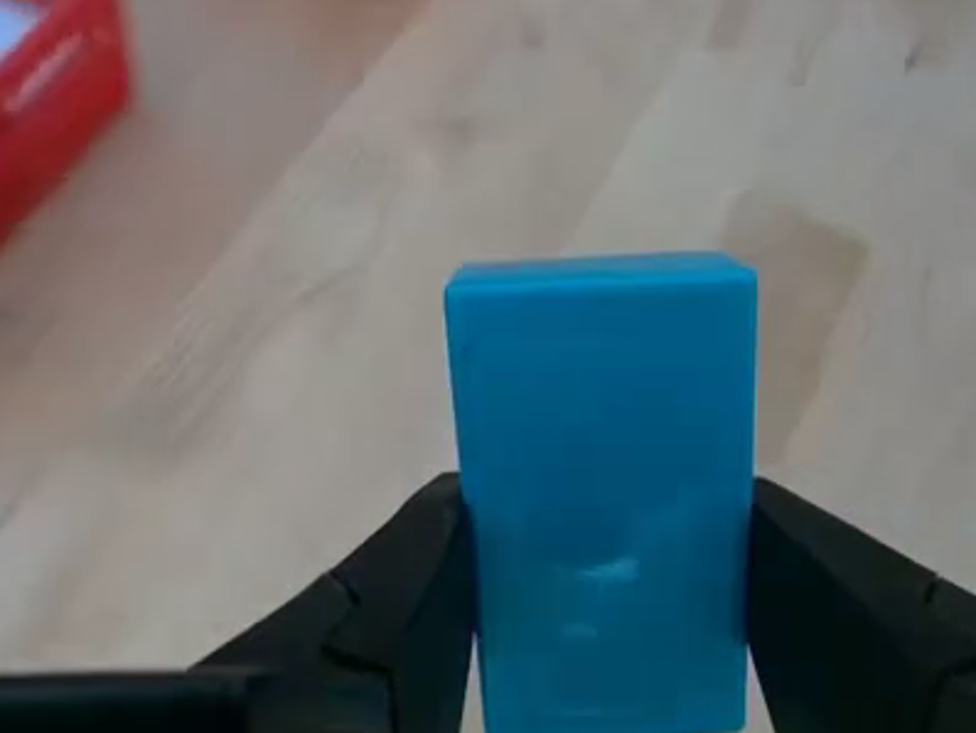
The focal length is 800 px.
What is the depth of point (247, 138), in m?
0.264
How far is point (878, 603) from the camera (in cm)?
7.0
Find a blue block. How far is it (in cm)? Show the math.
Position in the image: (601, 343)
Edges: (470, 506), (749, 490)
Apparent size = √((749 - 470)² + (506 - 490)²) = 279 px
Real size ≈ 3.2 cm
Depth = focal length × real size / apparent size = 800 × 3.2 / 279 = 9.2 cm
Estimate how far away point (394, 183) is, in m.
0.263
